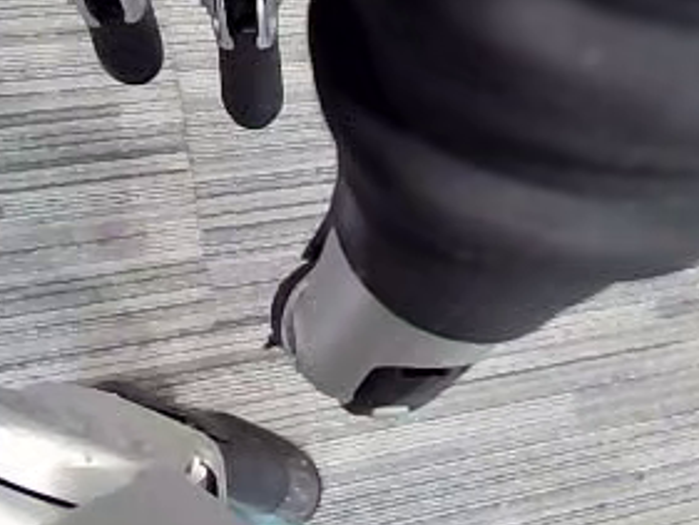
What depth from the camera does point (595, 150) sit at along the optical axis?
2.77 inches

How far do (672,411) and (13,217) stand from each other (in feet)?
1.678

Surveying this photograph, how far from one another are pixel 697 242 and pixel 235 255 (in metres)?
0.465

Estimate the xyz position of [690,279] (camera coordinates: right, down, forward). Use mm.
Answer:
(273, 14, 609)

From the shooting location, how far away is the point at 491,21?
6.2cm

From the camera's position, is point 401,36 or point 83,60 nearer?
point 401,36

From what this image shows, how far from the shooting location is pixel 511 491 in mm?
564

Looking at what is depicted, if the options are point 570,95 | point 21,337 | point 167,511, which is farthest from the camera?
point 21,337

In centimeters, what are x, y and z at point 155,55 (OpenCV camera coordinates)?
(-5.2, -5.4, 19.3)

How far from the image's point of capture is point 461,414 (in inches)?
22.05

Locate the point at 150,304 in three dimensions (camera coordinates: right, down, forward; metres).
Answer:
(-0.139, 0.030, 0.517)

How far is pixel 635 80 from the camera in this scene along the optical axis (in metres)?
0.065

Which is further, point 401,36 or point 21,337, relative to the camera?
point 21,337

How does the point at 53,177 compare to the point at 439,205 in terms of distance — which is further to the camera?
the point at 53,177

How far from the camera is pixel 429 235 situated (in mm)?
84

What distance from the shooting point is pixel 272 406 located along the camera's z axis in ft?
1.733

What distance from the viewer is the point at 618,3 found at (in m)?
0.060

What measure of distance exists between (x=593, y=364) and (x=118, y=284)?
0.360 metres

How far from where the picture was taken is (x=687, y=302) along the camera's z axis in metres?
0.608

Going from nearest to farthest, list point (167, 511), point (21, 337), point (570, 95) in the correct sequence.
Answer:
point (570, 95)
point (167, 511)
point (21, 337)

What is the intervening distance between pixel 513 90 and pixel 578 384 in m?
0.551

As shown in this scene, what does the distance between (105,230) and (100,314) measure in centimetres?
5.8

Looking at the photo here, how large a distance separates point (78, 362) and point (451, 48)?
0.488 m
